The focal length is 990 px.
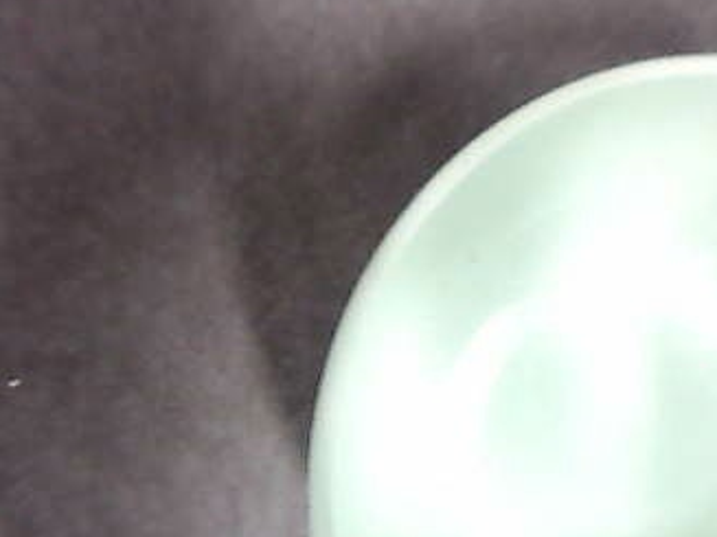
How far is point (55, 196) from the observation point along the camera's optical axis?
19.9cm

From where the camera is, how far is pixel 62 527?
0.19 meters

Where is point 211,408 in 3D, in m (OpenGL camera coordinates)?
(-0.029, -0.028, -0.199)

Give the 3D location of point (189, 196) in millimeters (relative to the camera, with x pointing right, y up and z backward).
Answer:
(-34, 14, -202)

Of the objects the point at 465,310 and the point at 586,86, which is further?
the point at 465,310

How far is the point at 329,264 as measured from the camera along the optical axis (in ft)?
0.67

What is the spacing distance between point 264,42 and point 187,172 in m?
0.03

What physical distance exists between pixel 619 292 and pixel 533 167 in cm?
4.7

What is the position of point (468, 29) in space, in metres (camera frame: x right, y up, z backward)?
(0.023, 0.050, -0.215)

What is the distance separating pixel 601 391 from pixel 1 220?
124mm

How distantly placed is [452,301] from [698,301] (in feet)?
0.18

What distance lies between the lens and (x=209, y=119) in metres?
0.20

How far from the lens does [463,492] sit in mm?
195

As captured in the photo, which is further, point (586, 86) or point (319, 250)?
point (319, 250)

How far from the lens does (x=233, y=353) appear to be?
0.659 feet

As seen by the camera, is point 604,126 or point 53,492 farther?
point 53,492

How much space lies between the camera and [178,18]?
0.21m

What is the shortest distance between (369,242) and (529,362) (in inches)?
1.63

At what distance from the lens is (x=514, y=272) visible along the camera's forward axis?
0.20m

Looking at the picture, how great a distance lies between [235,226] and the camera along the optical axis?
20.3 cm

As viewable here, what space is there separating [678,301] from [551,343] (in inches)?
1.10
